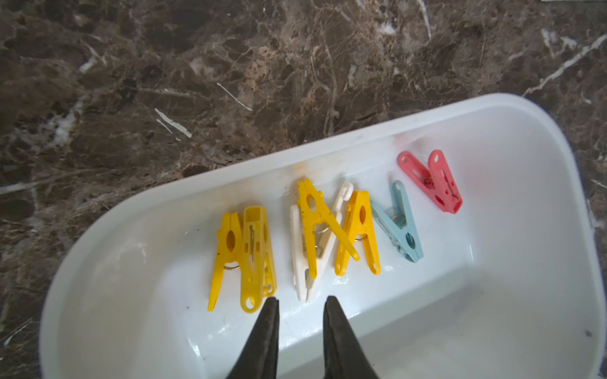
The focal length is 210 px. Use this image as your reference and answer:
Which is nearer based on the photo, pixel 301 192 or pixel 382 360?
pixel 301 192

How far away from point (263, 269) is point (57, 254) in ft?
0.392

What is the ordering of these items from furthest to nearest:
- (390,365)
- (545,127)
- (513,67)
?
1. (513,67)
2. (390,365)
3. (545,127)

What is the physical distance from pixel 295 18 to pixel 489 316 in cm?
24.9

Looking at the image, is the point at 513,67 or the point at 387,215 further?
the point at 513,67

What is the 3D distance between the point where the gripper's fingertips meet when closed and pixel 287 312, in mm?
57

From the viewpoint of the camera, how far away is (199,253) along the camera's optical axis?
134mm

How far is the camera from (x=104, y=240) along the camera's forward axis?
72mm

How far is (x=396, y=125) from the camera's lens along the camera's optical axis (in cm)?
9.1

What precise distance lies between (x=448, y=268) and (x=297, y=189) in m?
0.136

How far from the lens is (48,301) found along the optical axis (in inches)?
2.65

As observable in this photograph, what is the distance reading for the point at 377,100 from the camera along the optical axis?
16.2cm

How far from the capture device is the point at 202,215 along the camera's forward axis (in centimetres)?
13.2

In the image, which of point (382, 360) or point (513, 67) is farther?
point (513, 67)

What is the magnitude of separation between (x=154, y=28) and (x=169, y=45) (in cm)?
1.2

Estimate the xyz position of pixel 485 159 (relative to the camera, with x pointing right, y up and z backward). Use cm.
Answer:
(12.4, 1.9, -14.2)

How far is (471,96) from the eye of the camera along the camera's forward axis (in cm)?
17.9

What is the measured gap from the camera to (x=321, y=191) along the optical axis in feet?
0.482

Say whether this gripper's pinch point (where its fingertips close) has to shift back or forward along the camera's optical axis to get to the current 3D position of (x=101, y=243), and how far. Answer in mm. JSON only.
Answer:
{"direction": "back", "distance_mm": 24}

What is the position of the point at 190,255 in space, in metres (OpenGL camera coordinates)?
(-0.069, -0.039, -0.133)

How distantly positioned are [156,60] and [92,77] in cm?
3.7

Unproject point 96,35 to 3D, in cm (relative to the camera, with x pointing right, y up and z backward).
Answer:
(-12.3, 8.7, -12.7)

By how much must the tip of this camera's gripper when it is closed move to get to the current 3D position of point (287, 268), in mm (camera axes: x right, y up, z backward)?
(-9, 0, -49)

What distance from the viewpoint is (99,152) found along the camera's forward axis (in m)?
0.127

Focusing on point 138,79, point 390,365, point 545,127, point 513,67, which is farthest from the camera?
point 513,67

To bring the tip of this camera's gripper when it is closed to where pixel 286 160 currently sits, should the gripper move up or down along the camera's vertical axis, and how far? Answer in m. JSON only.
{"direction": "up", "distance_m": 0.061}

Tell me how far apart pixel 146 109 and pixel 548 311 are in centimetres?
27.8
